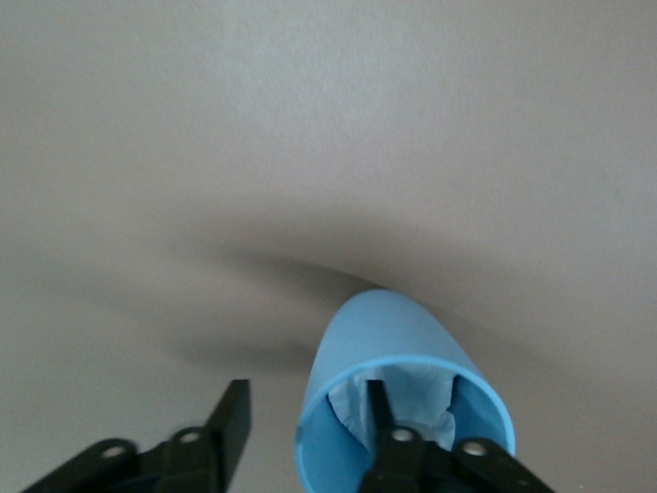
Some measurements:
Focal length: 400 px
With the gripper as reference, the cup seen at (x=395, y=328) sits to the right.
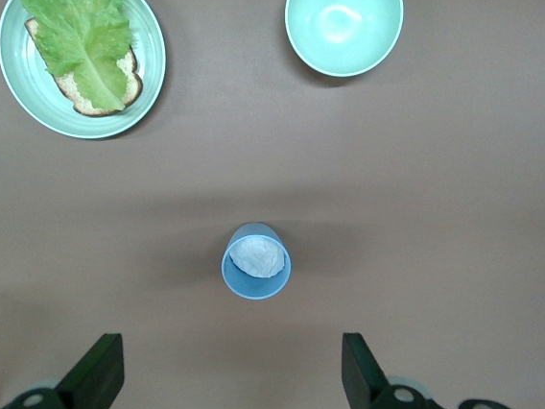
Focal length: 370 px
With the gripper as reference, the mint-green bowl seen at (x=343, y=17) sits to the right.
